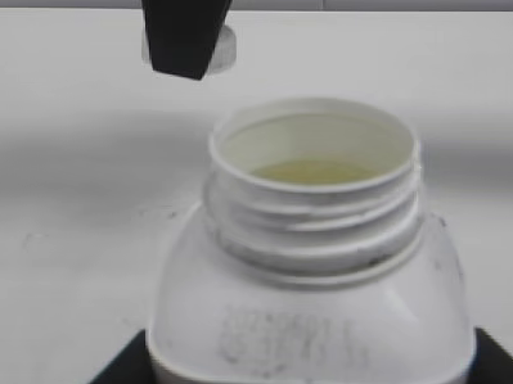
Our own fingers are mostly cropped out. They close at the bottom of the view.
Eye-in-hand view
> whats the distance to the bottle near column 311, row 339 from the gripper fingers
26 mm.
